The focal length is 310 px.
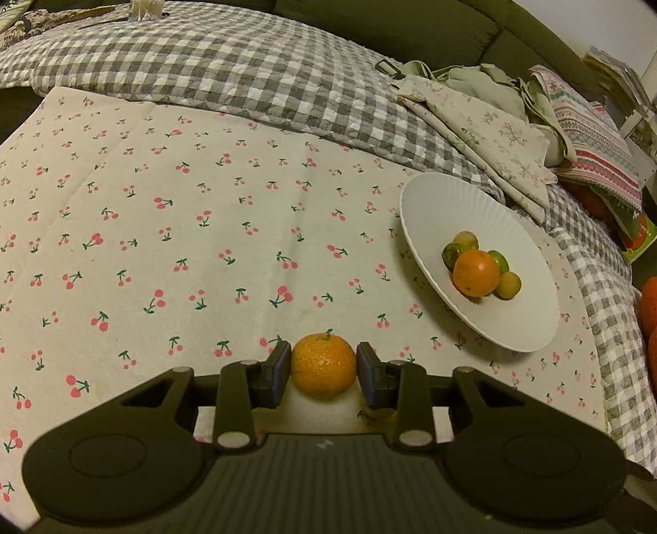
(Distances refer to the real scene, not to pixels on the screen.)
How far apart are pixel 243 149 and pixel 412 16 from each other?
0.684 meters

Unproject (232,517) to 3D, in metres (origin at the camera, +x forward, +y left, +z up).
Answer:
(0.036, 0.015, -0.040)

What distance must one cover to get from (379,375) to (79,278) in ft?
0.664

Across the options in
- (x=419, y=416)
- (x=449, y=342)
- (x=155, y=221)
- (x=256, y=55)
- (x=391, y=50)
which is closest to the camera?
(x=419, y=416)

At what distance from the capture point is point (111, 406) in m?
0.059

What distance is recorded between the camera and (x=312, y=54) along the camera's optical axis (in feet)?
1.256

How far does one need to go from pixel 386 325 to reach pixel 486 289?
0.095 meters

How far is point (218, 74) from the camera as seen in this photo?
303mm

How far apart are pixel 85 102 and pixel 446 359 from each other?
49.6 centimetres

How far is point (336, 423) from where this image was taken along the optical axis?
17.3cm

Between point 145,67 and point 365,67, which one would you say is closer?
point 145,67

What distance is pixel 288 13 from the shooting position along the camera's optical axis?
606 mm

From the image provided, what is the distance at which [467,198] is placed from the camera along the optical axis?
33.4 centimetres

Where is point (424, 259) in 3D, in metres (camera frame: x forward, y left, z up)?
(0.252, -0.080, 0.006)

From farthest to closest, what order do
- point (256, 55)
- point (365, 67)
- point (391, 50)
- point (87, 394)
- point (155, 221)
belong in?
point (391, 50)
point (365, 67)
point (256, 55)
point (155, 221)
point (87, 394)

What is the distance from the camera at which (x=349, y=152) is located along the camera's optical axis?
0.346 metres

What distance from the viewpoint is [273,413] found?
0.163 meters

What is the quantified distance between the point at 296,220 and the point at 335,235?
36mm

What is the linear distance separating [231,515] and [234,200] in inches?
9.54

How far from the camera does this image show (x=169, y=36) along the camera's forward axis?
0.290 m

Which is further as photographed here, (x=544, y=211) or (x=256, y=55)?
(x=544, y=211)

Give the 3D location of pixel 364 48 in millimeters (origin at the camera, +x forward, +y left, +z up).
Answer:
(629, -90, 545)

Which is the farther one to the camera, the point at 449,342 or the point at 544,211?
the point at 544,211
